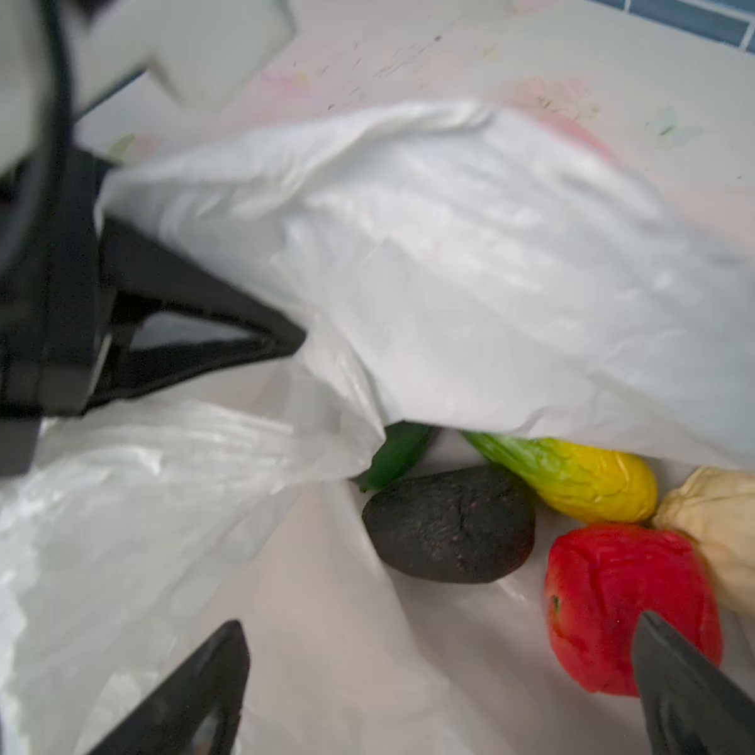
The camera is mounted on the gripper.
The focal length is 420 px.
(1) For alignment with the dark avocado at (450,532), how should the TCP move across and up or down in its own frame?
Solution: Go 1.0 centimetres to the right and 5.9 centimetres down.
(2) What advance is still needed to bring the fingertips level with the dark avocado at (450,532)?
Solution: 9.1 centimetres or so.
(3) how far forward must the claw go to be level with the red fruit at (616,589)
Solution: Something like 5.8 centimetres.
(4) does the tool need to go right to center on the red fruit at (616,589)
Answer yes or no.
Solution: yes
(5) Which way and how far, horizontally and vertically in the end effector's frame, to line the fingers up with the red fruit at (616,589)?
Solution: To line the gripper up with the red fruit at (616,589) in its own frame, it should move 7.6 centimetres to the right and 5.6 centimetres down.
